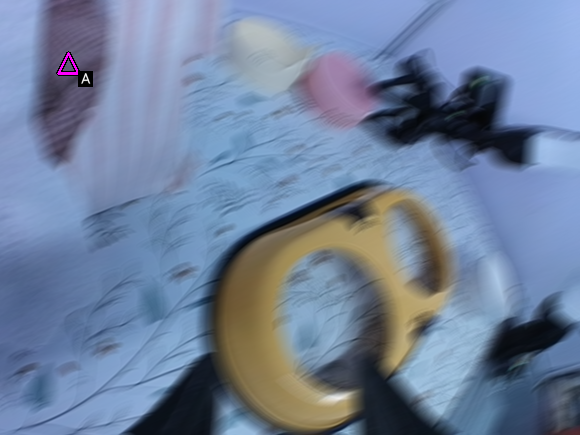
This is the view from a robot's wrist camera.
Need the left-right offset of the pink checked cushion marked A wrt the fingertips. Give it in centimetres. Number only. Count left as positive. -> 17.5
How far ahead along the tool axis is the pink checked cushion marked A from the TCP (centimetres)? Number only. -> 15.4
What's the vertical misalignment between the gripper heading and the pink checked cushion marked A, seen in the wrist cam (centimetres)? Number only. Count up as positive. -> 11.6
